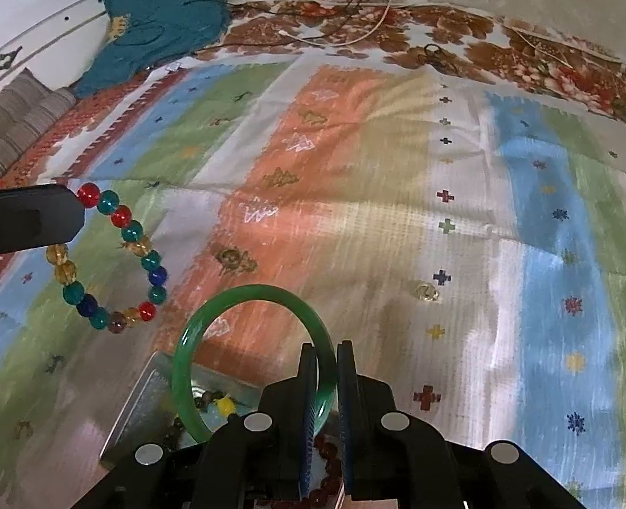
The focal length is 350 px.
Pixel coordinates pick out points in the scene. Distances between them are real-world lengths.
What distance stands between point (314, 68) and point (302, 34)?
0.221m

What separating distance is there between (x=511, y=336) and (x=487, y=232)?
0.358 ft

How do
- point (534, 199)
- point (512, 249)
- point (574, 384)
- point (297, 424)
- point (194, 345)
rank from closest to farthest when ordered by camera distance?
point (297, 424), point (194, 345), point (574, 384), point (512, 249), point (534, 199)

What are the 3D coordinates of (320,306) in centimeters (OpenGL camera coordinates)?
(0.6, -4.4, -30.0)

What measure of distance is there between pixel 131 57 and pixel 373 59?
0.603 metres

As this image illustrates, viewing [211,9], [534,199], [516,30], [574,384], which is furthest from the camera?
[211,9]

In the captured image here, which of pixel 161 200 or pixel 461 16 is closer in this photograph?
pixel 161 200

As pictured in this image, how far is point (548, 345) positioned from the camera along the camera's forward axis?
9.87 inches

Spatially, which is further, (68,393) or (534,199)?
(534,199)

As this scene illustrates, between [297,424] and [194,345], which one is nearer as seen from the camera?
[297,424]

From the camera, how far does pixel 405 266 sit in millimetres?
317

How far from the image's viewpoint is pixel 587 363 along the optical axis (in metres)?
0.233

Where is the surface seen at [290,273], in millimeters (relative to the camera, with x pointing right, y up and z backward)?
(-21, -18, -324)

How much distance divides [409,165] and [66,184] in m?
0.508

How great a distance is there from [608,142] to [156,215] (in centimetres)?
75.0

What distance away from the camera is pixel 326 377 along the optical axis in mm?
115

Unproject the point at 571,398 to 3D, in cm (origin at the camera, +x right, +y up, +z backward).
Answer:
(21.8, -11.9, -21.8)

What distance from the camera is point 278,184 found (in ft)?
1.316

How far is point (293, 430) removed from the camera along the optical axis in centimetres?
7.7

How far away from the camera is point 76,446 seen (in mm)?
211

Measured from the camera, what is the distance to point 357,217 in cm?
35.0

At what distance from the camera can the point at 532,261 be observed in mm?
299

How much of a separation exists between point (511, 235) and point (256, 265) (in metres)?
0.261
